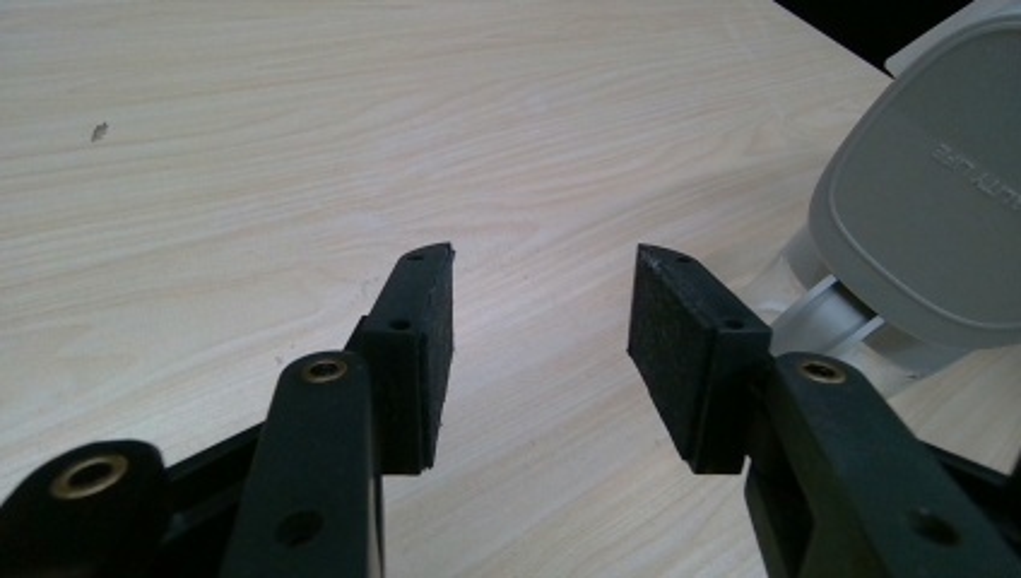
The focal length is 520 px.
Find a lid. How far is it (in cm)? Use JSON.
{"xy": [925, 217], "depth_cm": 15.0}
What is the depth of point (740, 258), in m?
0.319
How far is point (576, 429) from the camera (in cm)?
22.5
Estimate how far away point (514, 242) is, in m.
0.285
